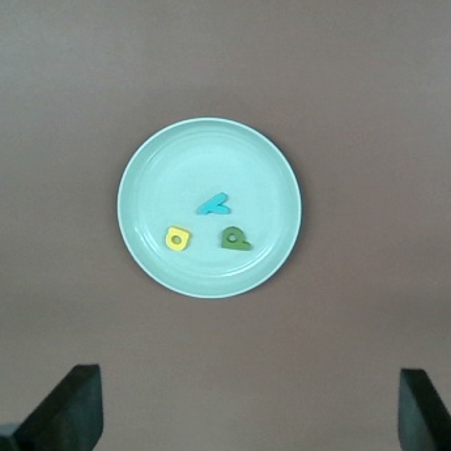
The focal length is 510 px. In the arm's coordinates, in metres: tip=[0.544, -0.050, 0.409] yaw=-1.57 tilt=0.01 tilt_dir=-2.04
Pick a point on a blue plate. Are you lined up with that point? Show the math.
Blue plate: at (208, 203)
Where the gripper would land: (271, 205)
Gap right in the image ≈ -0.070 m
Gap up in the image ≈ 0.003 m
Image right, in the arm's axes = (cos(yaw), sin(yaw)) = (cos(-1.57), sin(-1.57)) = (0.001, -1.000)
Image up, in the arm's axes = (-sin(yaw), cos(yaw)) = (1.000, 0.001)
Move = gap right · image right + gap up · image up = -0.070 · (0.001, -1.000) + 0.003 · (1.000, 0.001) = (0.003, 0.070) m
New position = tip + move = (0.544, -0.050) + (0.003, 0.070) = (0.547, 0.020) m
Length of the move = √(0.003² + 0.070²) = 0.070 m
Lined up (within 0.02 m)? 0.070 ≥ 0.02, so no
